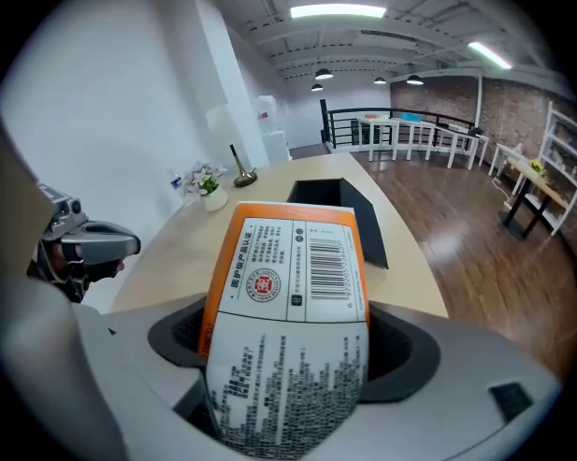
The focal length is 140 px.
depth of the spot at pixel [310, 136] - 4407 mm.
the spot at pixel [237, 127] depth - 513 mm.
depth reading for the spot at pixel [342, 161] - 644 mm.
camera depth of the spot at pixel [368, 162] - 2307 mm.
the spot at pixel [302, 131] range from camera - 4293 mm.
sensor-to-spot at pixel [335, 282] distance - 88 mm.
